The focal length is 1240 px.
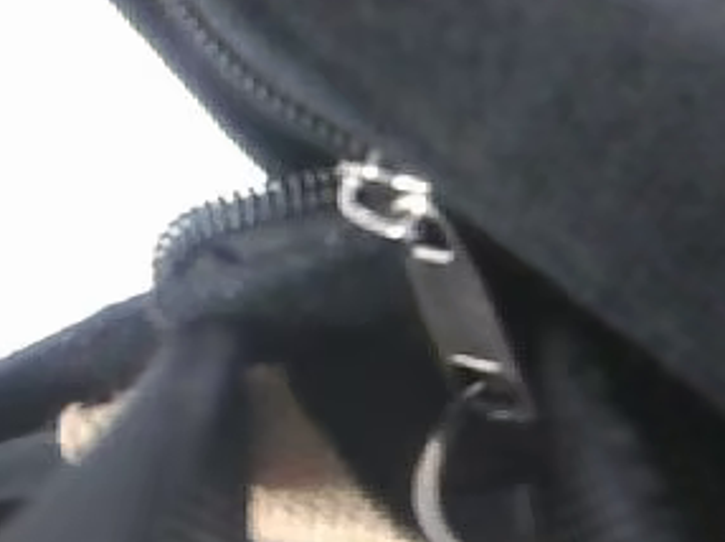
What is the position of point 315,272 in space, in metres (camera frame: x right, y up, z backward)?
(-0.004, 0.000, -0.100)

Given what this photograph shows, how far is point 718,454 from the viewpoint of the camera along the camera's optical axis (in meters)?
0.089

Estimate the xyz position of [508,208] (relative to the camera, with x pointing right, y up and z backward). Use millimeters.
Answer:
(10, 4, -85)

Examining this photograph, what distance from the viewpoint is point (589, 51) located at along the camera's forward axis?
7.8 cm

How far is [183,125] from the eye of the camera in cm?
41.8

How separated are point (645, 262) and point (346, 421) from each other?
0.120ft

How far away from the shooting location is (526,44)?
0.081 m

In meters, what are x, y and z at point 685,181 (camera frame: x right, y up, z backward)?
(0.020, 0.006, -0.077)

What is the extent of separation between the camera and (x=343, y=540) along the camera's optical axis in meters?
0.109

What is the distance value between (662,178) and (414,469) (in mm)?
38

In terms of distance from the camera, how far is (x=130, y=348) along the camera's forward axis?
0.439 ft

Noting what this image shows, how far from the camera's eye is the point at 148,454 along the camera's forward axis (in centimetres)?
9.2

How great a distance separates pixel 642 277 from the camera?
0.081m

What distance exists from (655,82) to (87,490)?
0.155 ft

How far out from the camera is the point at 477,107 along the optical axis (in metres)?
0.084

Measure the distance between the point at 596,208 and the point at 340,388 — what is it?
0.114ft

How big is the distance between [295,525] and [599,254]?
0.040 meters
